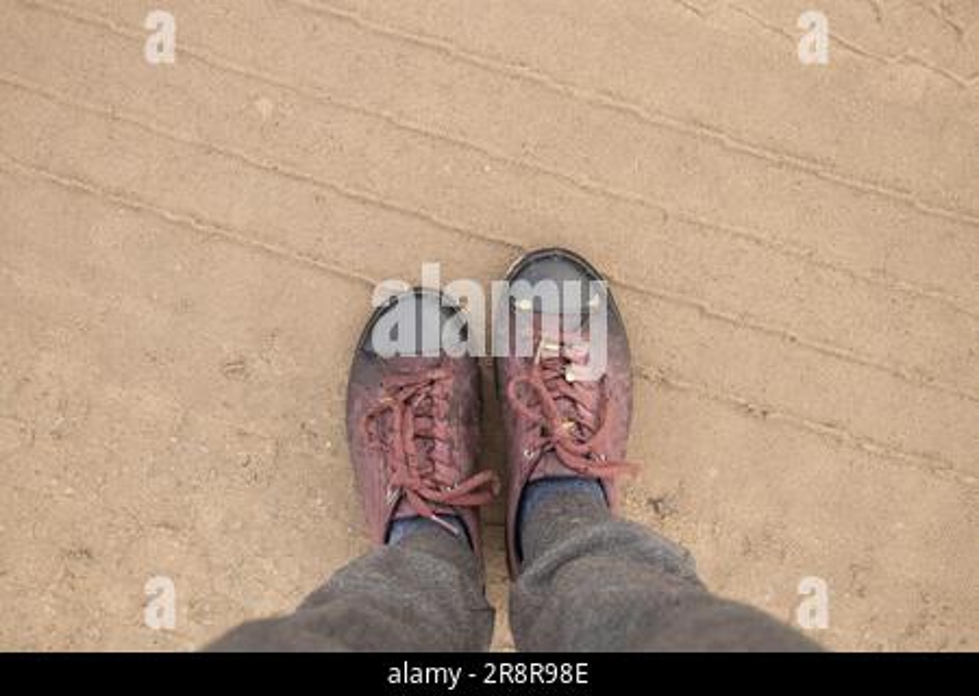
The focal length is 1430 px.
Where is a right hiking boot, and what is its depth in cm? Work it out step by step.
Position in the image: (560, 379)
Edge pixels: (516, 575), (560, 249)
Apparent size = √((560 - 516)² + (575 - 249)²) = 329 px
Physical size ≈ 25.2 cm
Distance = focal length · physical size / apparent size = 1430 · 25.2 / 329 = 109.5 cm
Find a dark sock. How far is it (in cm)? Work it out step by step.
Position in the image: (558, 512)
Edge pixels: (518, 533), (601, 486)
Apparent size = √((601 - 518)² + (533 - 486)²) = 95 px
Physical size ≈ 7.0 cm
Distance = focal length · physical size / apparent size = 1430 · 7.0 / 95 = 105.4 cm
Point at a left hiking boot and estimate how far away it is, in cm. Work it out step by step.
Position in the image: (416, 420)
Edge pixels: (403, 294), (427, 518)
Apparent size = √((427 - 403)² + (518 - 294)²) = 225 px
Physical size ≈ 17.2 cm
Distance = focal length · physical size / apparent size = 1430 · 17.2 / 225 = 109.3 cm
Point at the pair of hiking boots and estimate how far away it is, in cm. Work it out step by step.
Position in the image: (447, 401)
Edge pixels: (355, 475), (625, 331)
Apparent size = √((625 - 355)² + (475 - 331)²) = 306 px
Physical size ≈ 23.3 cm
Distance = focal length · physical size / apparent size = 1430 · 23.3 / 306 = 108.9 cm
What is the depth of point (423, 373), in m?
1.099
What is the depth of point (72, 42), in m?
1.106
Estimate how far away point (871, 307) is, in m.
1.108
